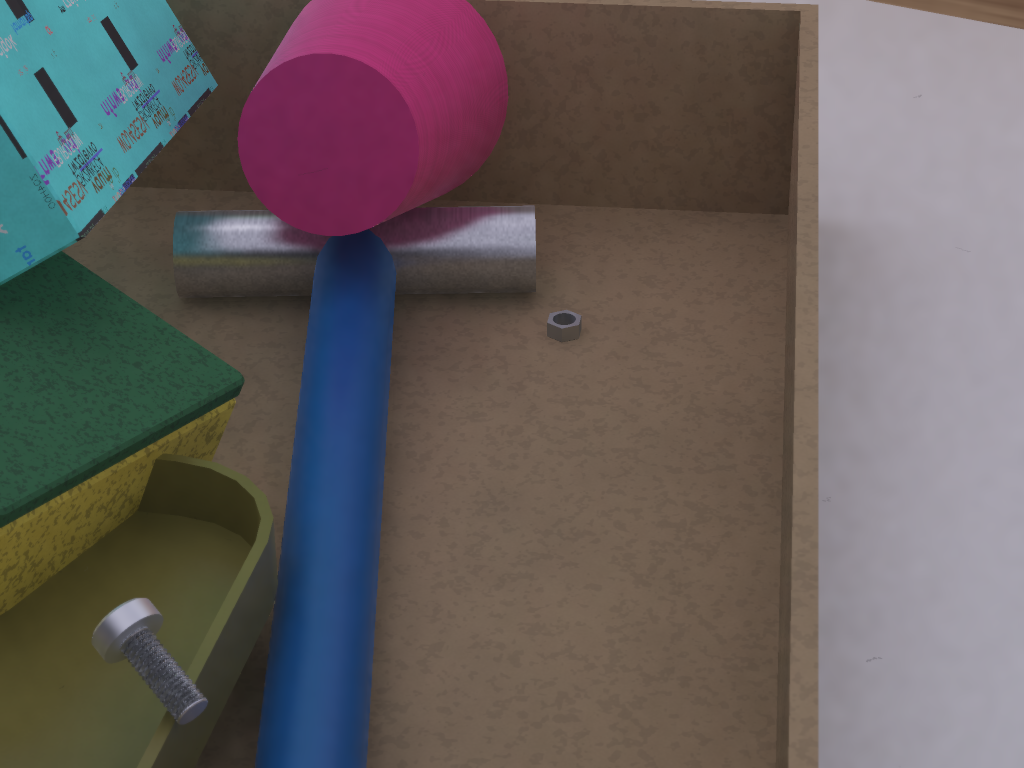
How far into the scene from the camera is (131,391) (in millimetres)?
572

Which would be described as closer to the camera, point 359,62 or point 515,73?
point 359,62

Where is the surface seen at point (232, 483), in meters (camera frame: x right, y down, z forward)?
(-0.068, 0.024, 0.567)

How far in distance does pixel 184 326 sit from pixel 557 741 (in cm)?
22.0

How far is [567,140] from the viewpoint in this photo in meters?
0.76

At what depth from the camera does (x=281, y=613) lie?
552 millimetres

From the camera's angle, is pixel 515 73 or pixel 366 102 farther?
pixel 515 73

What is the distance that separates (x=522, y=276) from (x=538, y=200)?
0.07 m

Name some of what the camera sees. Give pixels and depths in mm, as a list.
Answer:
- nut (564,326): 692 mm
- cup (372,111): 648 mm

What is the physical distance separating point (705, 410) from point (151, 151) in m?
0.17

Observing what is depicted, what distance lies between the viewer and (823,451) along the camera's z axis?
650 mm

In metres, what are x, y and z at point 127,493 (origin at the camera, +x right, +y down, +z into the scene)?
(-0.095, 0.027, 0.571)

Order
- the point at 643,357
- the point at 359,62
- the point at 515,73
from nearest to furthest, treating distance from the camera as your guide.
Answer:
the point at 359,62
the point at 643,357
the point at 515,73

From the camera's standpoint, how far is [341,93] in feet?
2.12

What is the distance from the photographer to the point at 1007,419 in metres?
0.66

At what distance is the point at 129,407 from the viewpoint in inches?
22.27

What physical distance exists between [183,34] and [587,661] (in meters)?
0.27

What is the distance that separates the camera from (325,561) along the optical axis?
0.56 metres
